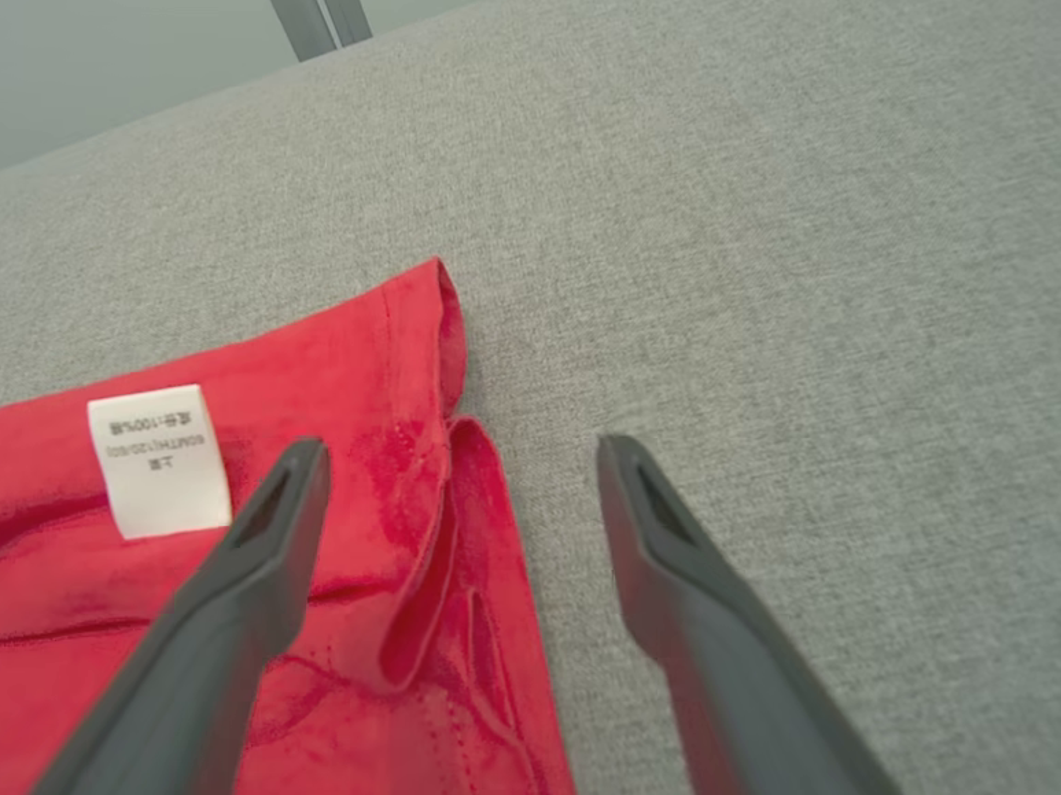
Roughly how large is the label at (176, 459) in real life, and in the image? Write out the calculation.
Actual span: about 2.6 cm
Edge pixels: (104, 474), (218, 451)
Apparent span = sqrt((218 - 104)^2 + (474 - 451)^2) = 116 px
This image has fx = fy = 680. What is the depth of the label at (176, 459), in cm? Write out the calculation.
Depth = focal length * actual span / apparent span = 680 * 2.6 / 116 = 15.2 cm
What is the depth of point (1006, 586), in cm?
11.7
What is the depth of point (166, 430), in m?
0.14
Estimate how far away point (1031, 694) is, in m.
0.11
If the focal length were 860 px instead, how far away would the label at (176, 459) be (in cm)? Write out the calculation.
Depth = focal length * actual span / apparent span = 860 * 2.6 / 116 = 19.3 cm
